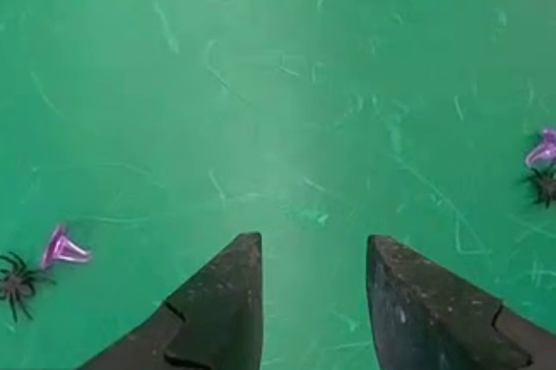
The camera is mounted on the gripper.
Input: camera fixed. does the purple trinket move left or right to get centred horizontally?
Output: right
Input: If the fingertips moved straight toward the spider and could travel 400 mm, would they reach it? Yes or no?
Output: yes
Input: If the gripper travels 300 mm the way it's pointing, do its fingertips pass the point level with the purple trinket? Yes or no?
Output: yes
